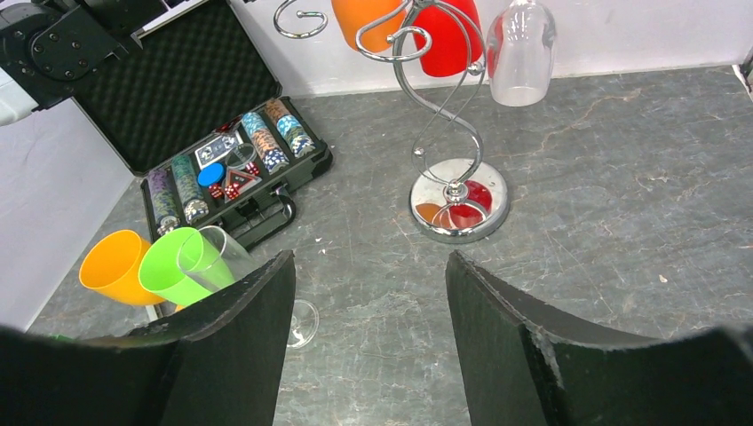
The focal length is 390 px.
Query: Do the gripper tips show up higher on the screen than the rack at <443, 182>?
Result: No.
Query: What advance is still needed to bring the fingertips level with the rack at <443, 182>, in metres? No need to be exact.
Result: 0.30 m.
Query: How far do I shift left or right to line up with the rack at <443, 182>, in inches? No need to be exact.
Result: Right: 4 in.
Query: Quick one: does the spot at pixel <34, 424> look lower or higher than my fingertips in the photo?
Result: Lower.
